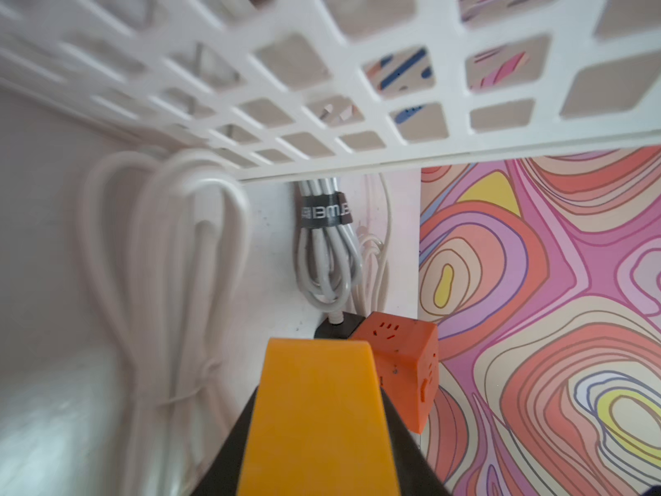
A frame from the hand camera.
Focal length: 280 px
(1) pixel (317, 168) vs pixel (275, 91), which is further away
Solution: Pixel (317, 168).
(2) what depth is pixel (11, 115) at
Round it. Say it as you would aloud.
Solution: Eight centimetres.
(3) Tell me how much more distant pixel (633, 335) is than pixel (407, 165). Round it. Say it as you would aloud.
Solution: Thirty-eight centimetres.
(4) Does pixel (413, 297) fall at a range of less than 100 centimetres from the camera? (Y/N)
Solution: Y.
